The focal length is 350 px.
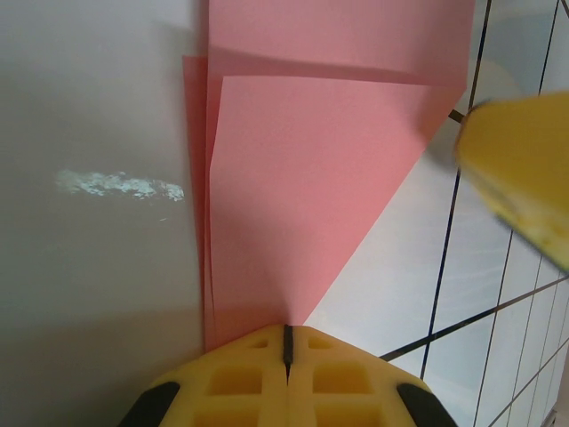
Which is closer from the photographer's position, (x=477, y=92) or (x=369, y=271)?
(x=369, y=271)

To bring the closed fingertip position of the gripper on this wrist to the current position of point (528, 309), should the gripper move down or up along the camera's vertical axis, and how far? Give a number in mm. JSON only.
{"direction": "down", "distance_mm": 45}

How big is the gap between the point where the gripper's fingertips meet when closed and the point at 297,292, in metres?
0.01

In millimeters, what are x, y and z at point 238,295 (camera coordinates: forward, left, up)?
(84, 11, -19)

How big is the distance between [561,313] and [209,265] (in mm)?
494

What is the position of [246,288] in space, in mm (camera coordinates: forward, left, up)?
(85, 9, -18)

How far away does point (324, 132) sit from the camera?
9.1cm

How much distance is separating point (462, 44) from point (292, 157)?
0.10m

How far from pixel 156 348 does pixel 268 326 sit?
0.093ft

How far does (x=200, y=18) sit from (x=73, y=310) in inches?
2.30

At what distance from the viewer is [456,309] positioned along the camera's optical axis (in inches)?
7.15

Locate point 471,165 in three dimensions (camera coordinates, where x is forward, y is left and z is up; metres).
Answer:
(0.085, -0.046, 0.012)

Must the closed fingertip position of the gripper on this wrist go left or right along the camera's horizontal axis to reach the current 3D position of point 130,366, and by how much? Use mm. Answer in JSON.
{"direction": "left", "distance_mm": 32}

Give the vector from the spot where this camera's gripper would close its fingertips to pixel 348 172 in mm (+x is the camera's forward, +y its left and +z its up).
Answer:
(7, -17, 47)

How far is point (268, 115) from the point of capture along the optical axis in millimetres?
79

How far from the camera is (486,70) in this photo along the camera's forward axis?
16.0 centimetres

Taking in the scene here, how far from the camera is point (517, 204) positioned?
3.21 inches

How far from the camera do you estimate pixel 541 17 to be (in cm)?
19.9

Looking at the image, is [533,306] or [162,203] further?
[533,306]

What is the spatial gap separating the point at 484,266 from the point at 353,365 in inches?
6.46

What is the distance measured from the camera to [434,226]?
0.489ft

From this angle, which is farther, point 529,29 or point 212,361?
point 529,29

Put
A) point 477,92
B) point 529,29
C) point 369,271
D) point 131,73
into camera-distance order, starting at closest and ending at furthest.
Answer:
1. point 131,73
2. point 369,271
3. point 477,92
4. point 529,29

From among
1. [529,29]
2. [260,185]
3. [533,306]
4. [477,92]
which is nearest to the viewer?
[260,185]

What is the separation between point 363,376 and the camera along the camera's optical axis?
6.8cm

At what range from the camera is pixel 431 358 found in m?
0.17

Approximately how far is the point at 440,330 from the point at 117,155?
167 millimetres
